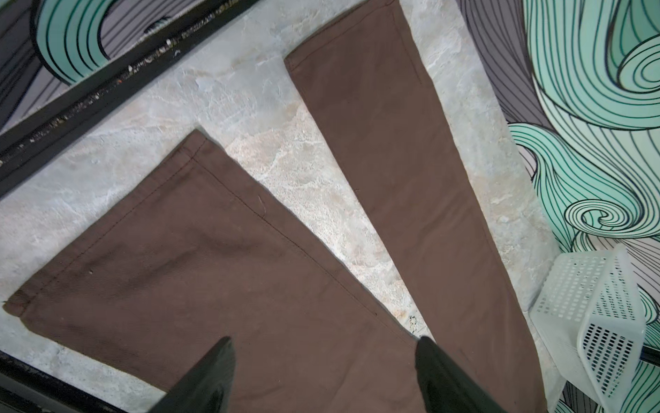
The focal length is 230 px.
camera range to pixel (177, 229) ... 10 in
more remote of pixel (227, 158) and pixel (458, 229) ... Pixel (458, 229)
distant one of pixel (481, 355), pixel (216, 35) ... Pixel (481, 355)
pixel (324, 227) depth (from camera) ... 13 in
real distance pixel (324, 227) to pixel (579, 332) ... 22 in
pixel (579, 332) depth estimate ... 18 in
pixel (177, 229)–pixel (227, 158) distance ... 3 in
